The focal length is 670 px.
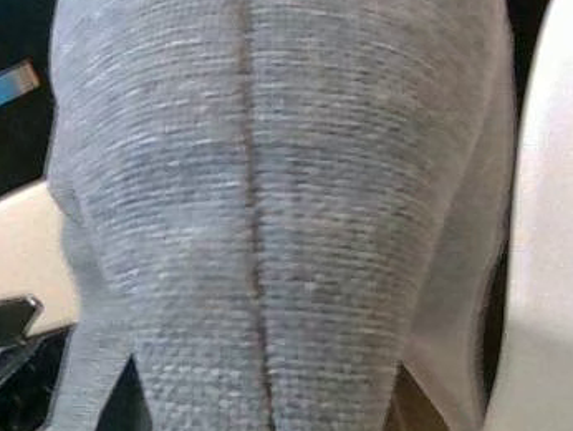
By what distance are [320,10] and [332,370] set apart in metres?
0.037

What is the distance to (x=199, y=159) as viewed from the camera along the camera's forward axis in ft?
0.214

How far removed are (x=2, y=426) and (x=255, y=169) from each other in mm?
146

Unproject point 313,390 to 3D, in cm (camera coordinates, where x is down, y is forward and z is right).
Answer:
(1.6, 6.2, 0.2)

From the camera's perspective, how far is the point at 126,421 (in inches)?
2.64

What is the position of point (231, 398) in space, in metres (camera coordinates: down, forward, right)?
(0.017, 0.062, -0.005)

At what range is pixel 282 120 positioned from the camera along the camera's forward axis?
0.066 metres

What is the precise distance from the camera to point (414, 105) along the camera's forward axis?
74 millimetres

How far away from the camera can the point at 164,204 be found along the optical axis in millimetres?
66

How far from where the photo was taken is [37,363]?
0.174 m

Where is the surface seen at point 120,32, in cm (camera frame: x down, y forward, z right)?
(-2.2, 7.8, -2.0)

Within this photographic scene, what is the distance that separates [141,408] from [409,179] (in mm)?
36

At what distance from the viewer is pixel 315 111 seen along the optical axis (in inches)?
2.62

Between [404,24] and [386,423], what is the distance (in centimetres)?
4.4

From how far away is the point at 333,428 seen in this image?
0.064 metres

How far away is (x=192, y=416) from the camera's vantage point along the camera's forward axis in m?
0.063

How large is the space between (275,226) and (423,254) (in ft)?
0.063
